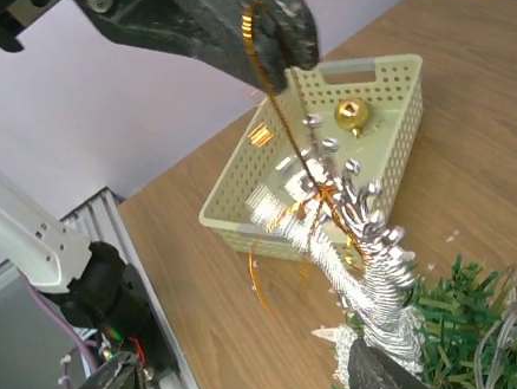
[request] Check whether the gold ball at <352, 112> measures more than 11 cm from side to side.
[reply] No.
